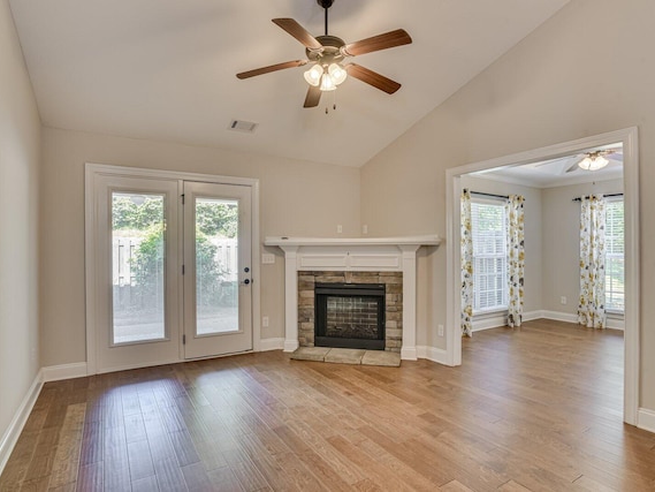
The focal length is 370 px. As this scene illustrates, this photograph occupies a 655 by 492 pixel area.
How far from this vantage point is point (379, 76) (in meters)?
2.67

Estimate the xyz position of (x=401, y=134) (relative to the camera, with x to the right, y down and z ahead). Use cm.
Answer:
(91, -139, 464)

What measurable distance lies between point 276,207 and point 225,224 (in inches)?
27.9

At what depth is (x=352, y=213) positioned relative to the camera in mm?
5391

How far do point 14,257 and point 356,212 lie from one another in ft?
12.8

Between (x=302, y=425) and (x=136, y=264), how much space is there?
2.48 m

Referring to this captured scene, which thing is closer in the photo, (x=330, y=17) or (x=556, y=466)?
(x=556, y=466)

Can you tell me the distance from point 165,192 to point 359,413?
301 centimetres

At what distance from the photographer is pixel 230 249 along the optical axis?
4.48 m

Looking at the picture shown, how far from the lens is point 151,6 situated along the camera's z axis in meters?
2.55

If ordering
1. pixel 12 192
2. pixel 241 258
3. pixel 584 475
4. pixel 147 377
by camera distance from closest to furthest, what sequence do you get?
pixel 584 475 < pixel 12 192 < pixel 147 377 < pixel 241 258

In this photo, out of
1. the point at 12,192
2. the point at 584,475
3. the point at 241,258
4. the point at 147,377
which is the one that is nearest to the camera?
the point at 584,475

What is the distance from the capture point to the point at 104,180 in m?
3.80

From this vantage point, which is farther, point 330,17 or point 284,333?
point 284,333

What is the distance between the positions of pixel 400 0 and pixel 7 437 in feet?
13.2

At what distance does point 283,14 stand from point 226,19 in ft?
1.40

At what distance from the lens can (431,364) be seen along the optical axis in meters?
4.14

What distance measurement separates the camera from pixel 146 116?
3670 mm

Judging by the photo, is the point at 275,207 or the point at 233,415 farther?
the point at 275,207

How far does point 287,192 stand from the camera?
16.0 ft

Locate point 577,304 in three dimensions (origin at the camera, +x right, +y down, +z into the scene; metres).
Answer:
(4.29, 1.01, 6.46)

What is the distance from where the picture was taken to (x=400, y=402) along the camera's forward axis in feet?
10.2

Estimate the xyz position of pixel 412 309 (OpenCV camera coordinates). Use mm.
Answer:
(990, 736, 4359)
